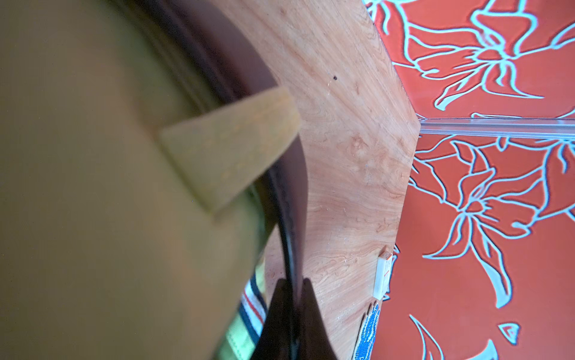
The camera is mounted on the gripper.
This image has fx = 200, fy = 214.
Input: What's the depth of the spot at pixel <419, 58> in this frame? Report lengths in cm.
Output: 37.4
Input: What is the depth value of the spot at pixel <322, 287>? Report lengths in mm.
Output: 292
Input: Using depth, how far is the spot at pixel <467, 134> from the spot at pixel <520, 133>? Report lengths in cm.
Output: 9.8
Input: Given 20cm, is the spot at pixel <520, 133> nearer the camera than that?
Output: No.
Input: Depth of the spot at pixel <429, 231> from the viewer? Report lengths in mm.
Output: 581
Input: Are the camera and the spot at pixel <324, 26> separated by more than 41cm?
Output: No.
